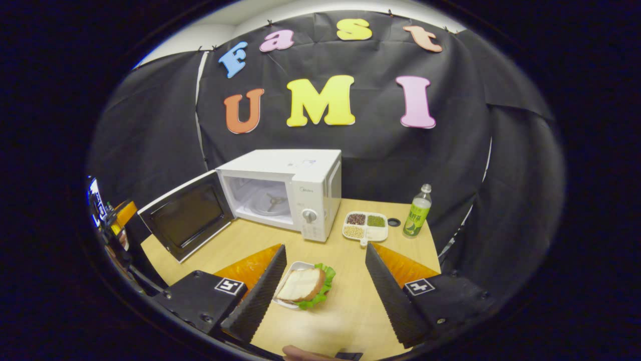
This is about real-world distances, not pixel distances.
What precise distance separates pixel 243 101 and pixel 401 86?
0.81m

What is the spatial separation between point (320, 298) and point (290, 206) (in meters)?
0.32

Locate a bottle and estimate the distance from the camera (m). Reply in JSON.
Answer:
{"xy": [417, 216], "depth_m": 0.406}

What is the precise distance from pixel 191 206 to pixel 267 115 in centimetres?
61.7

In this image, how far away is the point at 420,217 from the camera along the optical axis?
1.316 feet

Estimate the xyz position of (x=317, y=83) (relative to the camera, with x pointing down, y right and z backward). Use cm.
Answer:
(-54.1, -2.6, -63.0)

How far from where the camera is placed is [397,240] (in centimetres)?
46.0

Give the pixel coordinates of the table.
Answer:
(350, 311)

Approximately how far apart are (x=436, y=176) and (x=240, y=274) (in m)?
0.79

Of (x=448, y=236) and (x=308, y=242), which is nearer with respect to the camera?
(x=308, y=242)

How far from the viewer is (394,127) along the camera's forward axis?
596 mm

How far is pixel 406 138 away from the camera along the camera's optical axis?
0.59 metres

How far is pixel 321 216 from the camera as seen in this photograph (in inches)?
16.73

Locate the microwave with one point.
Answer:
(286, 190)

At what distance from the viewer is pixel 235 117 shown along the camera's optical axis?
0.75m

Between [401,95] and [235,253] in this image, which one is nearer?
[235,253]

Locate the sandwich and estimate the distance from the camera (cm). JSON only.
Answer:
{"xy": [302, 285], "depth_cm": 23.4}

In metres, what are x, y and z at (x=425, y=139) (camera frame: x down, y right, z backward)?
(-0.215, 0.443, -0.565)

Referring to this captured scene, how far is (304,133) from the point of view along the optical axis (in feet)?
2.46

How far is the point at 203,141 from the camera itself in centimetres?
88.7

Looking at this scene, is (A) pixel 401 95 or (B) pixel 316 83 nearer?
(A) pixel 401 95
